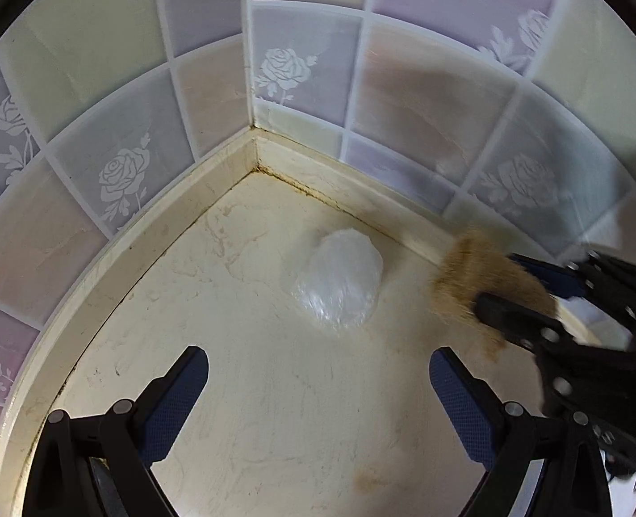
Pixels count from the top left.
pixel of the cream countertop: x=272, y=418
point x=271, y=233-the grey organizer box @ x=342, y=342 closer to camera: not in frame
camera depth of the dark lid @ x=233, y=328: dark lid not visible
